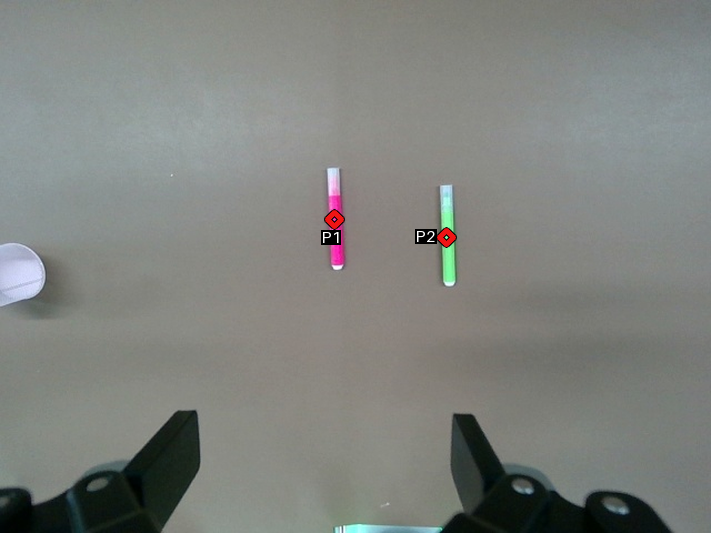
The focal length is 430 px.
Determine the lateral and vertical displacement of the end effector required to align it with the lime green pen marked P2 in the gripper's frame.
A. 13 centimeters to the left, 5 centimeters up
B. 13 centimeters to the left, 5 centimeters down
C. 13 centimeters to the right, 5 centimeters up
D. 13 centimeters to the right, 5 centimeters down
C.
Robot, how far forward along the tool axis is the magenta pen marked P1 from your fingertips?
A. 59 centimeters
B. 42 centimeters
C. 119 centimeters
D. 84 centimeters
B.
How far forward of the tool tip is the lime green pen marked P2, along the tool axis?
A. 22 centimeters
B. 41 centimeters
B.
